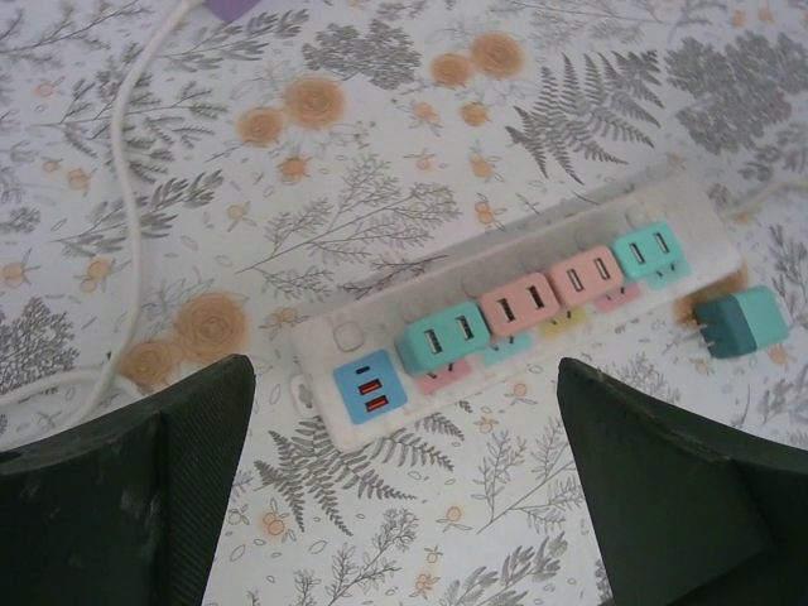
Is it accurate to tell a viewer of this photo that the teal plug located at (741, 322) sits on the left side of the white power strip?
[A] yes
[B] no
[B]

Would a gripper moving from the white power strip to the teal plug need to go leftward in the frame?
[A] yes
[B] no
[B]

